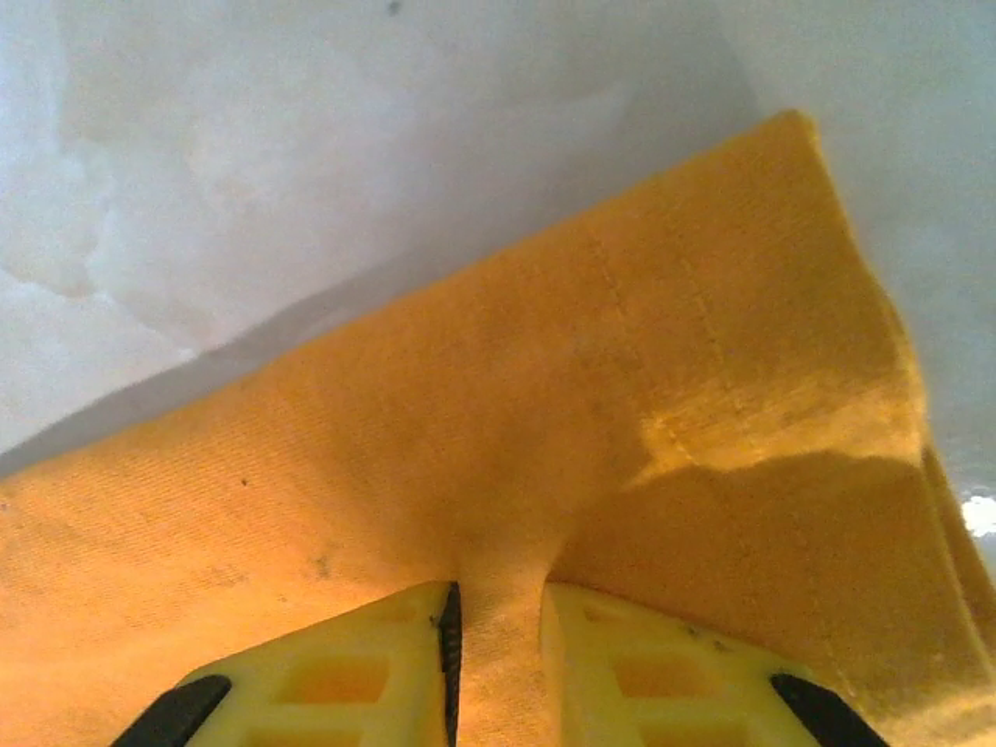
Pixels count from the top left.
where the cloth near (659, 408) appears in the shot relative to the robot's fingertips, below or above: above
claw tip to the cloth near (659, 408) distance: 4.1 cm
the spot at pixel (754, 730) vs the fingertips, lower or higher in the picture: lower
